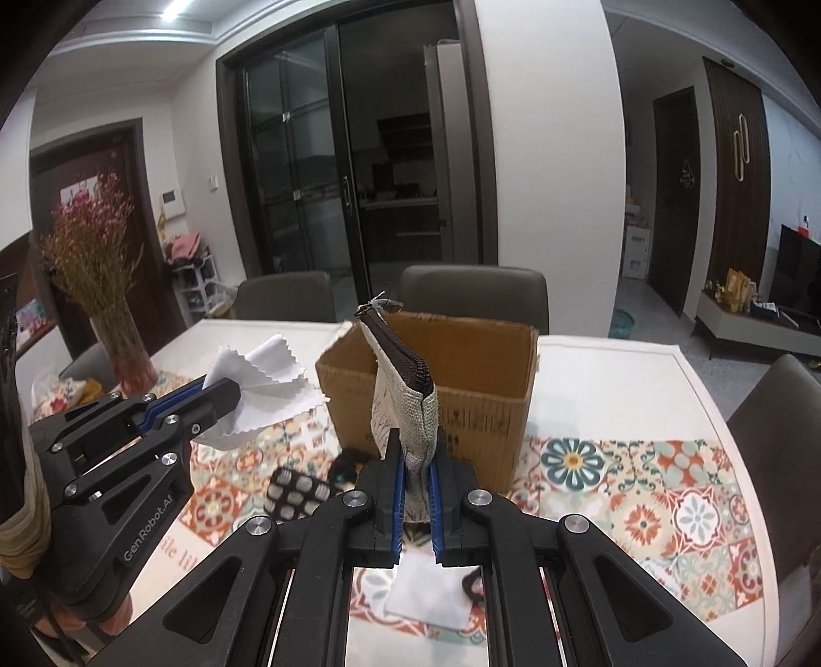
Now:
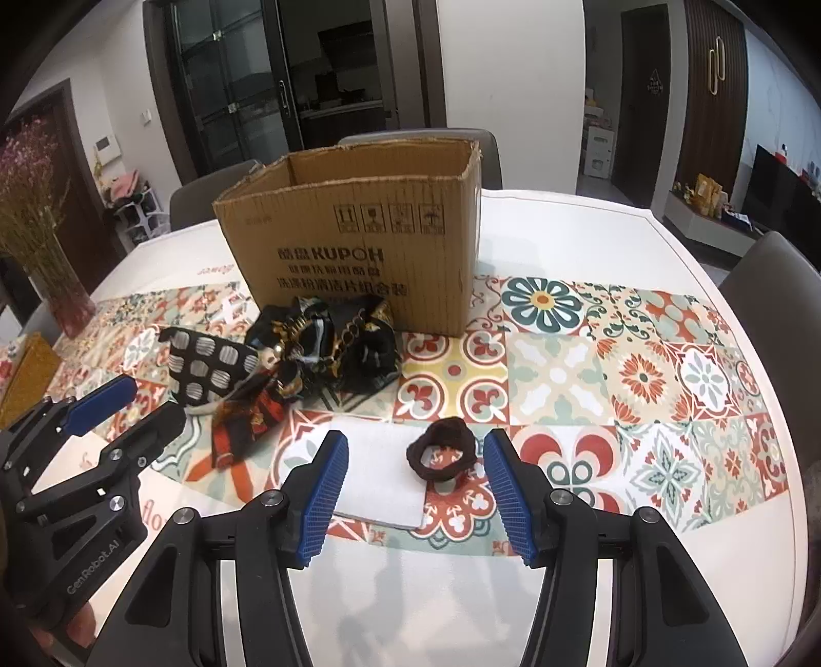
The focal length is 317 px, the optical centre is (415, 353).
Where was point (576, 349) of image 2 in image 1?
[593, 504]
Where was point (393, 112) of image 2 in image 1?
[448, 221]
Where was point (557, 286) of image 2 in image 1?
[586, 446]
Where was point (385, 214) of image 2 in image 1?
[465, 417]
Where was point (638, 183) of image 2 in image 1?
[672, 284]
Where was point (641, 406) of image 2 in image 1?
[636, 547]
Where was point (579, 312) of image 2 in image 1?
[600, 470]
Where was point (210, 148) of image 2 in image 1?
[271, 224]
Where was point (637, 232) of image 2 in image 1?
[662, 373]
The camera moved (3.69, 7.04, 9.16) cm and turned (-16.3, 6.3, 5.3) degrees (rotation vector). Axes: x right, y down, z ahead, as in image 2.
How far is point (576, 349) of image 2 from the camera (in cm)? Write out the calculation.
Same point in image 1: (593, 504)
Lens distortion: too large to triangulate
Depth ≈ 27.1 cm
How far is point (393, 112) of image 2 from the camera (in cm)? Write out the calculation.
Same point in image 1: (448, 221)
Lens distortion: too large to triangulate
Depth ≈ 125.1 cm
